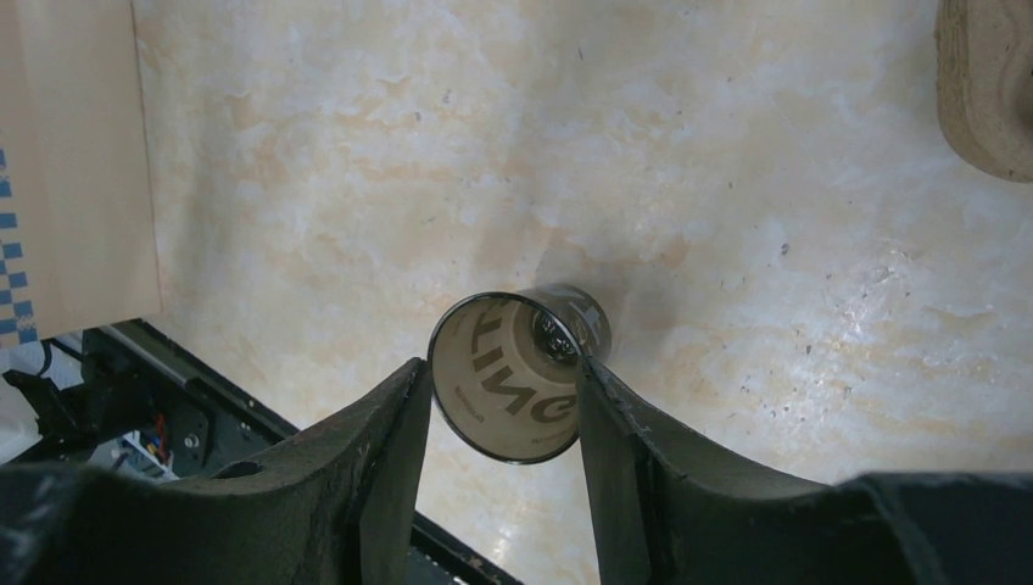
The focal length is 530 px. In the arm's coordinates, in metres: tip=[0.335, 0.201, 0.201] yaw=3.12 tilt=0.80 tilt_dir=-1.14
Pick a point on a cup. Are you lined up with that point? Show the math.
Cup: pixel (511, 340)
Going straight down, the gripper lands at: (632, 283)
Gap right in the image ≈ -0.071 m
Gap up in the image ≈ -0.039 m
Image right, in the arm's axes = (cos(yaw), sin(yaw)) = (cos(3.12), sin(3.12)) = (-1.000, 0.022)
Image up, in the arm's axes = (-sin(yaw), cos(yaw)) = (-0.022, -1.000)
Move = gap right × image right + gap up × image up = -0.071 × (-1.000, 0.022) + (-0.039) × (-0.022, -1.000) = (0.072, 0.037) m
New position = tip + move = (0.335, 0.201) + (0.072, 0.037) = (0.407, 0.238) m
Length of the move = √(0.072² + 0.037²) = 0.081 m
Lined up (within 0.02 m)? 0.081 ≥ 0.02, so no
